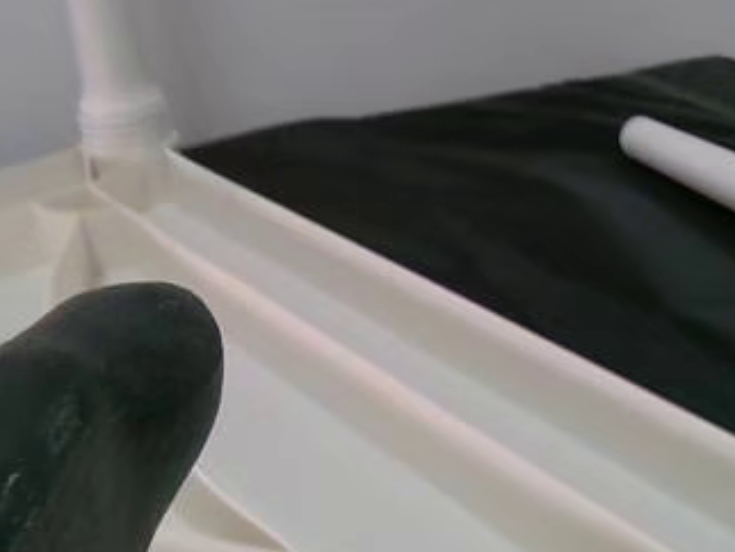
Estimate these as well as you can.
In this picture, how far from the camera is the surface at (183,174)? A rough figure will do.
Roughly 50 cm from the viewpoint.
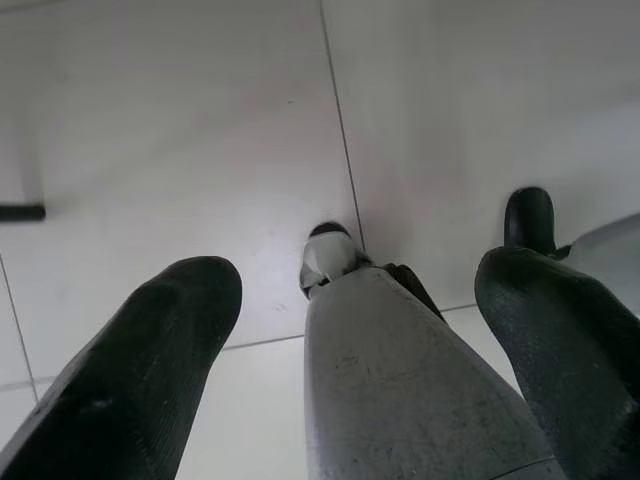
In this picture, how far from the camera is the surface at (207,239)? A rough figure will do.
Roughly 60 cm from the viewpoint.
